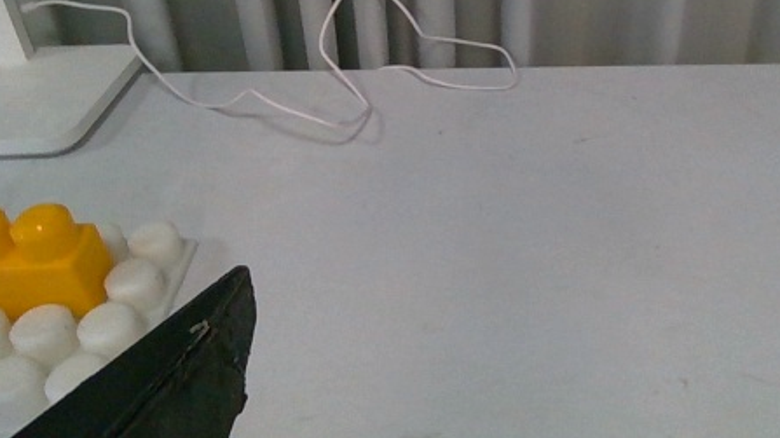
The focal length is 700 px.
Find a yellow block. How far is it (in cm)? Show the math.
Position in the image: (25, 255)
Edge pixels: (28, 208), (28, 309)
Size in the image = 309 − 208 = 101 px
True size ≈ 5.0 cm
Depth = focal length × true size ÷ size in the image = 700 × 5.0 ÷ 101 = 34.7 cm
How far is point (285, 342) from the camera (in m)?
0.35
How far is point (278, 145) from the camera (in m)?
0.51
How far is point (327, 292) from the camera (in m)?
0.38
